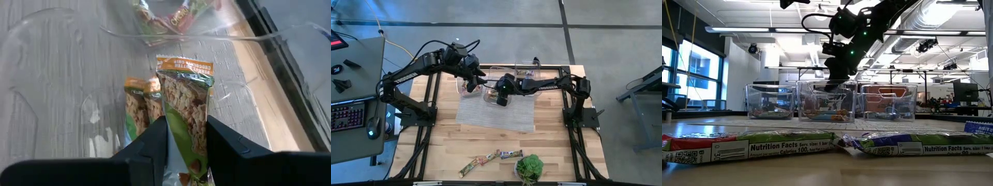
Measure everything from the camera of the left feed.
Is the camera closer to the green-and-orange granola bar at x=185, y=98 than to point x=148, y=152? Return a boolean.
false
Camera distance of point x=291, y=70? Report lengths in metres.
The camera sees point x=291, y=70 at a depth of 0.264 m.
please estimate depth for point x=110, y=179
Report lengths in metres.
Point x=110, y=179 is at a depth of 0.037 m.
